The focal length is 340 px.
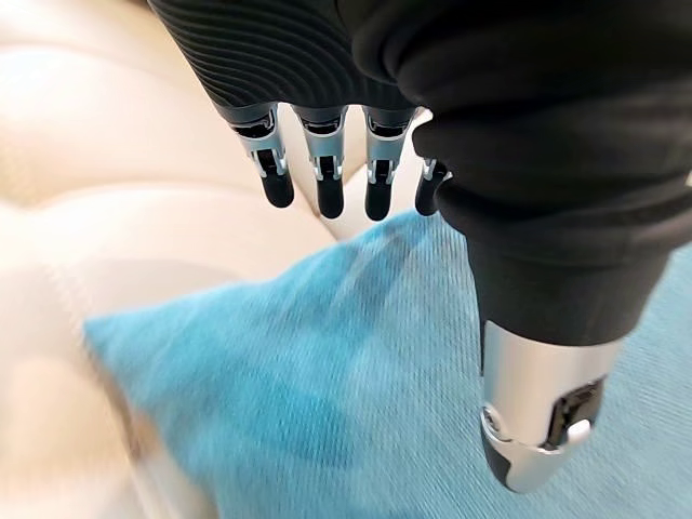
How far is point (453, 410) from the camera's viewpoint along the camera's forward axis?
0.133 metres

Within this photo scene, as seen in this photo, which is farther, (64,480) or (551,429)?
(64,480)

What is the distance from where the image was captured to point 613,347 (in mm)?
62

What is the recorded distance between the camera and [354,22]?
0.186 feet

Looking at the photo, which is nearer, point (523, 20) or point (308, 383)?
point (523, 20)

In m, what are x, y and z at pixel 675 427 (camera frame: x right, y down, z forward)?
(0.124, 0.057, 0.130)

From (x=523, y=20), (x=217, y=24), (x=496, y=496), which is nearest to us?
(x=523, y=20)

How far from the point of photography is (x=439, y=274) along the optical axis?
0.485ft

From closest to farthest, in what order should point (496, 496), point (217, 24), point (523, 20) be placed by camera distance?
point (523, 20) < point (217, 24) < point (496, 496)

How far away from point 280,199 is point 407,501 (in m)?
0.137

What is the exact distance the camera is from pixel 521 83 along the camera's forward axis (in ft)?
0.154

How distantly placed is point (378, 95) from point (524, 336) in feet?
0.225

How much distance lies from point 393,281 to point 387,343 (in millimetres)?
28

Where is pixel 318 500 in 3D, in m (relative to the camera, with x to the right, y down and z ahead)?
(-0.013, 0.083, 0.128)

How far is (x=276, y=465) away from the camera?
12.8cm

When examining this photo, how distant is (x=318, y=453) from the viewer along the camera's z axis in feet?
0.421

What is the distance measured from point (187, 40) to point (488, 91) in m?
0.064

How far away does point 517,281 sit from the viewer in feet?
0.202

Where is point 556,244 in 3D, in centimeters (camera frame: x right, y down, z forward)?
(3.2, -0.5, 5.3)

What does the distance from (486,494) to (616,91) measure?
0.133 metres

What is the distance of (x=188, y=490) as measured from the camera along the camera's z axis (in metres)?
0.139

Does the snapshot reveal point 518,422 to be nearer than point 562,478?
Yes

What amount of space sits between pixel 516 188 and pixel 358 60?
0.121 feet
